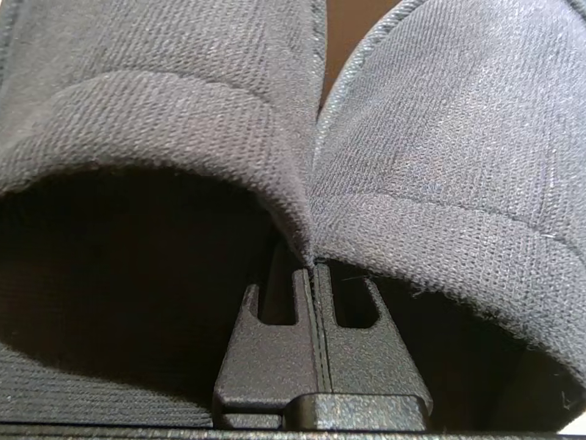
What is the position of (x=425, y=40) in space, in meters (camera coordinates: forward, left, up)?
(0.147, -0.048, 0.065)

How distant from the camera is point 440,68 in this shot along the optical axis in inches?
5.49

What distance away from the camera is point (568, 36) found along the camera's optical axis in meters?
0.152

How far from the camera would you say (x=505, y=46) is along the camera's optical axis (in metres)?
0.143

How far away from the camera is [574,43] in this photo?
152mm

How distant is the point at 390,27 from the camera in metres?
0.154

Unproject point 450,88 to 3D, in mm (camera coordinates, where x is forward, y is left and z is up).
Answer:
(134, -52, 43)

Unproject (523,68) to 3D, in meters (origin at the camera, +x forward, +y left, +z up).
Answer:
(0.139, -0.078, 0.051)

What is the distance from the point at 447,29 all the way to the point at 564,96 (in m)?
0.046

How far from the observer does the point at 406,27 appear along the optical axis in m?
0.151

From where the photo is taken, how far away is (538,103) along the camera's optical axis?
0.438ft

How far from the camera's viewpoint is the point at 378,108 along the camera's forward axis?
13.9cm

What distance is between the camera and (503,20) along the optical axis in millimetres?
148
